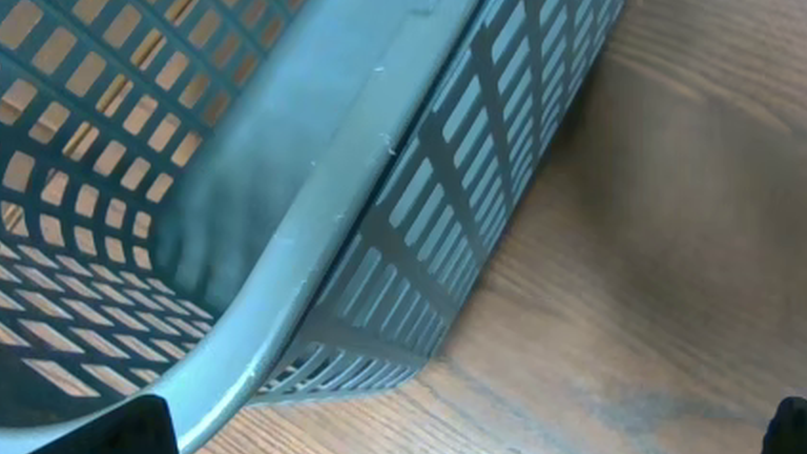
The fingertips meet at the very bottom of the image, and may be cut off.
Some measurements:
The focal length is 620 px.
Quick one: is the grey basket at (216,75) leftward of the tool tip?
Yes.
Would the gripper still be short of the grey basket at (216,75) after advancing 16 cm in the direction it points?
Yes.
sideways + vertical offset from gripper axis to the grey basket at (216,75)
Left: 17.9 cm, down: 3.4 cm.
